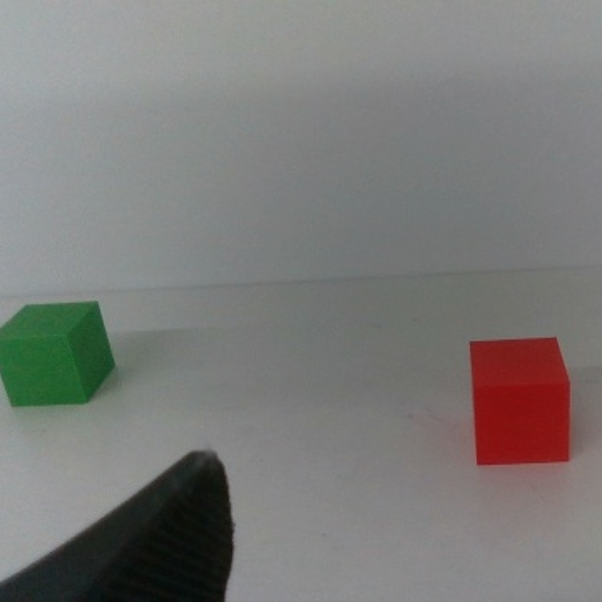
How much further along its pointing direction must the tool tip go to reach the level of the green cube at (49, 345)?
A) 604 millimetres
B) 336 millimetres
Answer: B
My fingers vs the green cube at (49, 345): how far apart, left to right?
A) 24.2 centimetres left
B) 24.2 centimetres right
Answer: A
